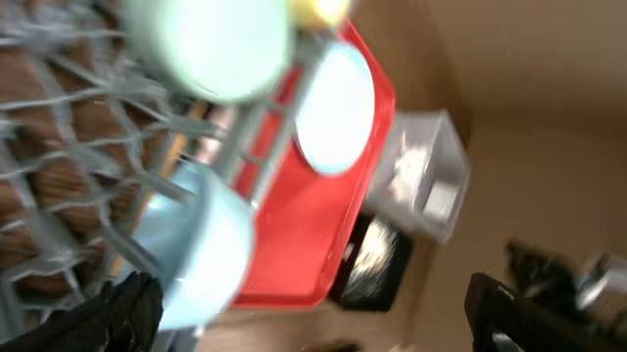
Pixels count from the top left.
[request] How far apart are the spot at (74, 119) and the spot at (601, 275) in real space, point to point? Reply in plain English.
[reply] The actual distance between the spot at (74, 119) and the spot at (601, 275) is close to 63.9 cm.
[request] Depth to the wooden chopstick near (181, 147), please. Reply in plain English.
[reply] In camera coordinates, the wooden chopstick near (181, 147) has a depth of 28.5 cm.
[request] What is the distance between the camera and the spot at (363, 317)? Reply in plain English.
[reply] The spot at (363, 317) has a depth from the camera of 71.5 cm.
[request] Which sits further from the lens, the spot at (336, 155) or the spot at (74, 119)? Reply in plain English.
[reply] As for the spot at (74, 119) and the spot at (336, 155), the farther away is the spot at (336, 155).
[request] Taking depth into account, what's the distance between the spot at (105, 57) and the wooden chopstick near (181, 147)? Reply in plain English.
[reply] The segment joining the spot at (105, 57) and the wooden chopstick near (181, 147) has a length of 8.9 cm.
[request] What's the depth of the spot at (105, 57) in this frame? Reply in plain English.
[reply] The camera is separated from the spot at (105, 57) by 23.2 cm.
[request] Range to the spot at (601, 275)? Reply in plain English.
[reply] The spot at (601, 275) appears at a camera distance of 43.8 cm.
